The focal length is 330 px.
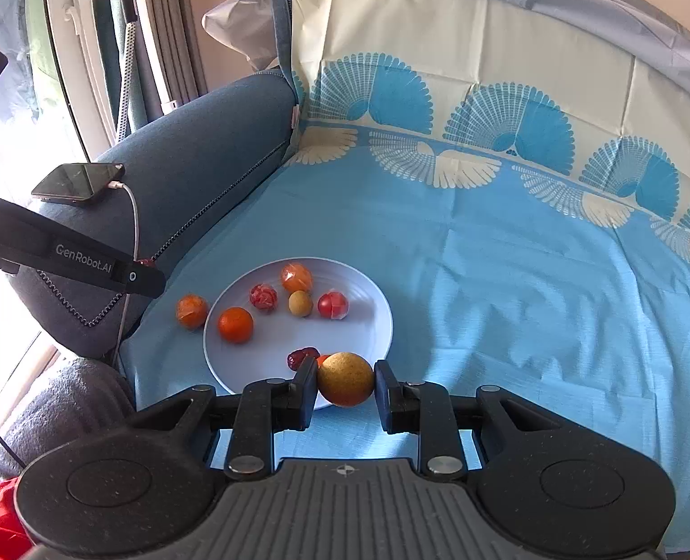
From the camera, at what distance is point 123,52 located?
58.7 cm

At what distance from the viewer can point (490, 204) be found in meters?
0.510

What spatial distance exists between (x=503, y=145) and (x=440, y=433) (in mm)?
657

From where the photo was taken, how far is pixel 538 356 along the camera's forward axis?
0.317 metres

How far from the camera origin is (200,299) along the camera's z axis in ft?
1.183

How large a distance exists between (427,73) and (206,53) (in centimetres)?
76.1

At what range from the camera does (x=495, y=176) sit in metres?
0.564

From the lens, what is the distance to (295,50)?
60.5 cm

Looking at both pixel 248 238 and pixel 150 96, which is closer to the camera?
pixel 248 238

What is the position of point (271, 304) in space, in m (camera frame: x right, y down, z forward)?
(-0.082, 0.027, 0.365)

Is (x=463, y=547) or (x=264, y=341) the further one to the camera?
(x=264, y=341)

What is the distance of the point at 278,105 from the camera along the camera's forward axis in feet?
1.967

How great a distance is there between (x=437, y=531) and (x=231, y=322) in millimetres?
323

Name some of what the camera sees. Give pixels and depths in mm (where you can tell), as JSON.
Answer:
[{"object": "yellow-brown round fruit", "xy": [346, 379], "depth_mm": 124}, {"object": "grey blanket", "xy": [66, 405]}]

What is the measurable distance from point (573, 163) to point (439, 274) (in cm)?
42.7

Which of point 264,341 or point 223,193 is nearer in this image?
point 264,341

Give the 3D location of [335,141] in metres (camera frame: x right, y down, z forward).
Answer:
(-0.021, -0.291, 0.669)

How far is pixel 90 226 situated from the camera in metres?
0.302
